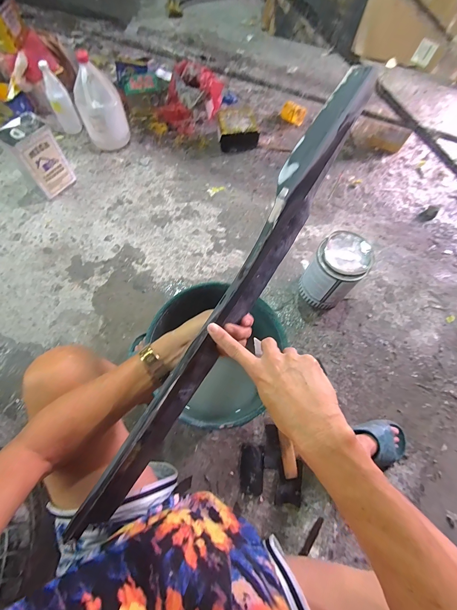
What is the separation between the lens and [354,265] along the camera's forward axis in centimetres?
81.3

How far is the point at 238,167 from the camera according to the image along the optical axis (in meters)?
1.217

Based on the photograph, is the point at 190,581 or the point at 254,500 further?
the point at 254,500

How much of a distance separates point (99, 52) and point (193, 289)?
175.0 cm

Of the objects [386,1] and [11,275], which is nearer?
[11,275]

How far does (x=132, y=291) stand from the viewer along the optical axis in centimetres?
96.8

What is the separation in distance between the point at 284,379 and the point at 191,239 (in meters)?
0.873

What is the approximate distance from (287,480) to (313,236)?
2.786 ft

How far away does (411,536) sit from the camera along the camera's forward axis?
0.233 meters

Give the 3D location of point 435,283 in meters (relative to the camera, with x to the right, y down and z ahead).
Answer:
(0.784, -0.082, 1.047)

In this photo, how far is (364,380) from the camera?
35.07 inches

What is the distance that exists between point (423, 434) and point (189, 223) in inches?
42.22

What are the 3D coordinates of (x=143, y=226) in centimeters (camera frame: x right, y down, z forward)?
(-33.7, -31.0, 108.7)

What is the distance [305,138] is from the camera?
41.5 cm

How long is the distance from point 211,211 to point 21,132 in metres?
0.700

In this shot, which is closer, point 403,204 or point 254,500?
point 254,500

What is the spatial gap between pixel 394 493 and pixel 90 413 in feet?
1.129

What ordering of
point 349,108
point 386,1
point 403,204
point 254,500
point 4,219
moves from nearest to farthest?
point 349,108 < point 254,500 < point 4,219 < point 403,204 < point 386,1

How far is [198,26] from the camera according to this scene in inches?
65.81

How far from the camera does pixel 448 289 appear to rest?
103.6 cm

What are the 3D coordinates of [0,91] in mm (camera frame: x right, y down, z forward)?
(-1011, -945, 1222)

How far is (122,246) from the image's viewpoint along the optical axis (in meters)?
1.044

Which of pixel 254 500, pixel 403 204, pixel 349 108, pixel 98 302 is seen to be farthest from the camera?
pixel 403 204
